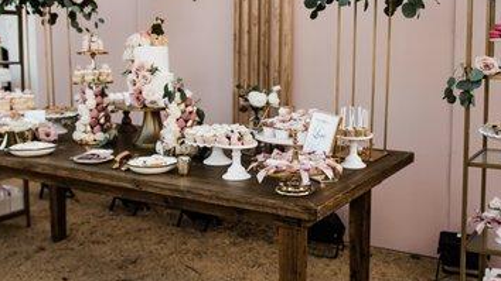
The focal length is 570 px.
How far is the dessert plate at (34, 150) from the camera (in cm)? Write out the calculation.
Opposite edges: (6, 149), (56, 149)
Physical span: about 28.8 cm
Apparent span = 56 - 6 = 50 px
Depth = focal length * physical span / apparent span = 570 * 28.8 / 50 = 328.3 cm
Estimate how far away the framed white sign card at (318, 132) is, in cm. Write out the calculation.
Opposite edges: (325, 112), (315, 153)
Physical span: about 21.7 cm
Apparent span = sqrt((325 - 315)^2 + (153 - 112)^2) = 42 px
Depth = focal length * physical span / apparent span = 570 * 21.7 / 42 = 294.5 cm
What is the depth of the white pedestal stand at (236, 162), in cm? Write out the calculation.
Opposite edges: (242, 145), (235, 182)
Physical span: about 18.2 cm
Apparent span = sqrt((242 - 235)^2 + (182 - 145)^2) = 38 px
Depth = focal length * physical span / apparent span = 570 * 18.2 / 38 = 273.0 cm
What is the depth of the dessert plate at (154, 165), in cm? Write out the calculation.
Opposite edges: (126, 164), (176, 164)
Physical span: about 24.9 cm
Apparent span = 176 - 126 = 50 px
Depth = focal length * physical span / apparent span = 570 * 24.9 / 50 = 283.9 cm
